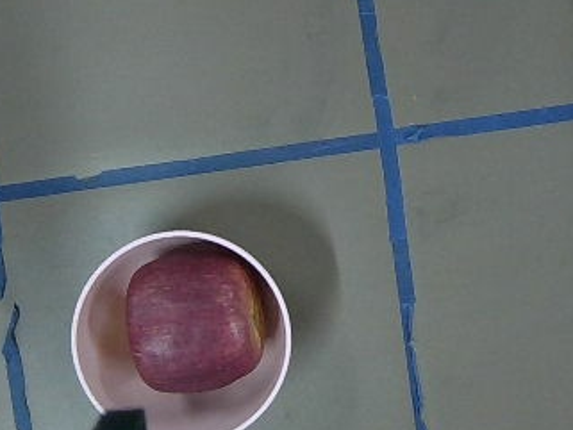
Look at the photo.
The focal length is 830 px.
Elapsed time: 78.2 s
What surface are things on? Grey surface with blue tape lines
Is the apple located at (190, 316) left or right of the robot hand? Left.
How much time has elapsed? The elapsed time is 78.2 s.
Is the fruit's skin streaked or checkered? Streaked
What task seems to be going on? The robot seems to be picking or placing an apple in a pink bowl.
